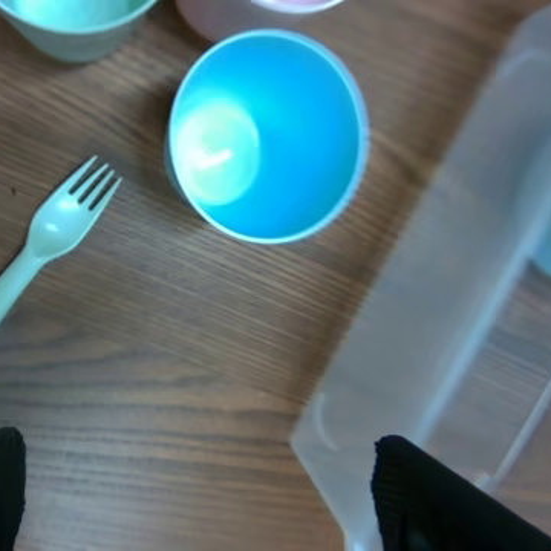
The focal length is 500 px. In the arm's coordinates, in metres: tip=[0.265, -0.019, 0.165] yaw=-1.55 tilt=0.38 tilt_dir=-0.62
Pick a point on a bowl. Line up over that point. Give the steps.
Bowl: pixel (268, 124)
Spot straight below the gripper: (124, 289)
Gap right in the picture ≈ 0.071 m
Gap up in the picture ≈ 0.086 m
Picture right, in the arm's axes = (cos(yaw), sin(yaw)) = (cos(-1.55), sin(-1.55)) = (0.021, -1.000)
Picture up, in the arm's axes = (-sin(yaw), cos(yaw)) = (1.000, 0.021)
Move = gap right · picture right + gap up · picture up = 0.071 · (0.021, -1.000) + 0.086 · (1.000, 0.021) = (0.087, -0.069) m
Target = tip + move = (0.265, -0.019) + (0.087, -0.069) = (0.352, -0.088) m
Distance to move = √(0.087² + (-0.069)²) = 0.111 m
Lined up before the move (within 0.02 m)? 0.111 ≥ 0.02, so no
